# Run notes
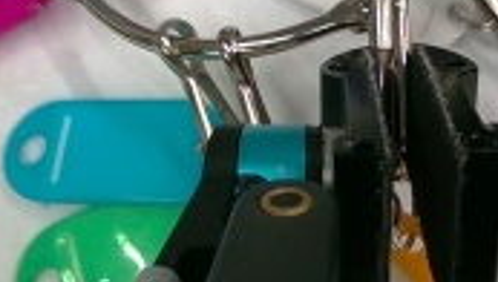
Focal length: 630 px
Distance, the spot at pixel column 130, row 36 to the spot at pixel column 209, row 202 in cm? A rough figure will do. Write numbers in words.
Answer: Seven centimetres.
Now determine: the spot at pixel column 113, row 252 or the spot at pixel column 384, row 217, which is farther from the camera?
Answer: The spot at pixel column 113, row 252.
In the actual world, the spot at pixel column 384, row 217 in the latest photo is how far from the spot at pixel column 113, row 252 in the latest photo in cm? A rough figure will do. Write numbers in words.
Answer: Seven centimetres.
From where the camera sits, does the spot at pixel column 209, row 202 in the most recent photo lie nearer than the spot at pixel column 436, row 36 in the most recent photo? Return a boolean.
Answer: True
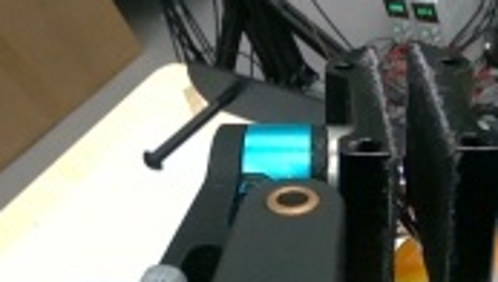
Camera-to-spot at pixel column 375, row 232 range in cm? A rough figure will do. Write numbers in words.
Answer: Eight centimetres.
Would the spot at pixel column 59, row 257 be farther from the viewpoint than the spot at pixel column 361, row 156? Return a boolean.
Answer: True
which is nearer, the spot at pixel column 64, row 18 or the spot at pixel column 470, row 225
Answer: The spot at pixel column 470, row 225.
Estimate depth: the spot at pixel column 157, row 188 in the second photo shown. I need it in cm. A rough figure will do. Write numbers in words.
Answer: Fifty-three centimetres.
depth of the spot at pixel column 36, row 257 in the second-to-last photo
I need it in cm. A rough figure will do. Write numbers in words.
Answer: Thirteen centimetres.
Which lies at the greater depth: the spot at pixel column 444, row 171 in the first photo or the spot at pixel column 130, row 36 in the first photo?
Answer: The spot at pixel column 130, row 36 in the first photo.
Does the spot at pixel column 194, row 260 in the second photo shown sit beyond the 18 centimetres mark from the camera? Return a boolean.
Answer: False
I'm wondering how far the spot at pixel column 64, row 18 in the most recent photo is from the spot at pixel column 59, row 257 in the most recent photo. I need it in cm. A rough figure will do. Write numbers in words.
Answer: One hundred fifty-four centimetres.
